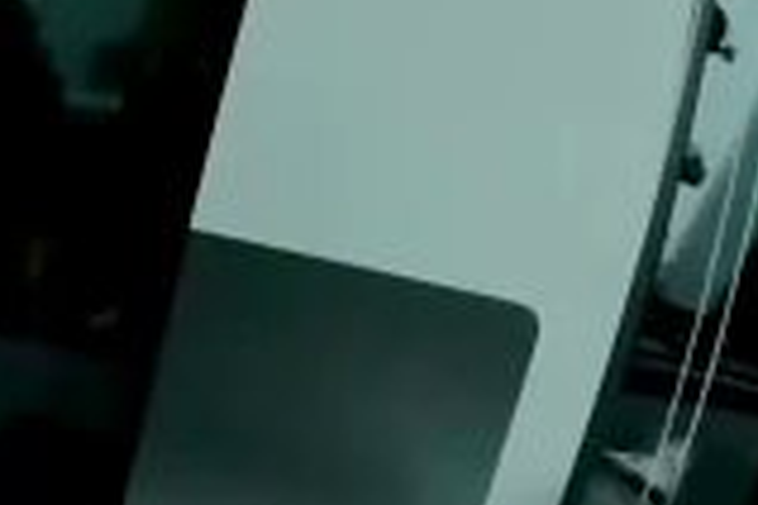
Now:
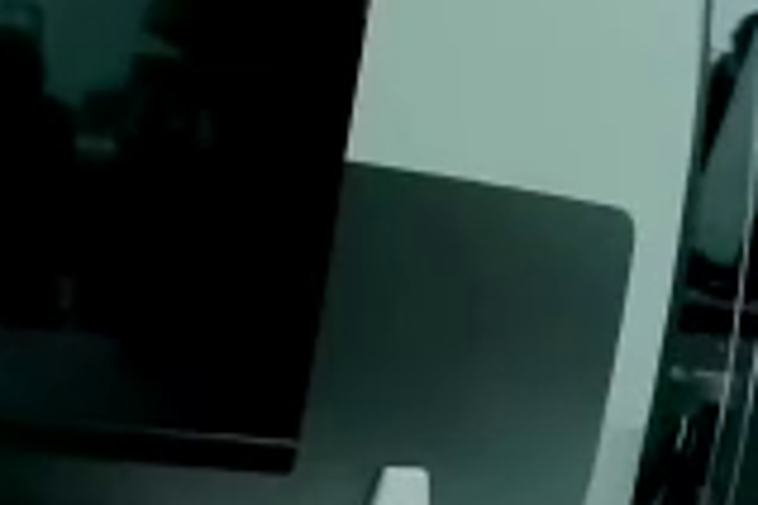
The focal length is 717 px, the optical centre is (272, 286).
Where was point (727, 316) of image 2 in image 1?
[670, 382]
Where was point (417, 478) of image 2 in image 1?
out of view
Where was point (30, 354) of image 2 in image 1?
out of view
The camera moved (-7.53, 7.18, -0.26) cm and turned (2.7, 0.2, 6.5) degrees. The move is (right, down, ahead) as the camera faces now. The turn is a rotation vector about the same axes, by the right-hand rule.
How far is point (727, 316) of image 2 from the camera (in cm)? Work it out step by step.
In image 1: (670, 382)
Lens distortion: too large to triangulate
Estimated depth ≈ 93.5 cm
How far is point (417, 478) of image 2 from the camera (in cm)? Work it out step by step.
In image 1: out of view, so can't triangulate
Estimated depth ≈ 47.3 cm
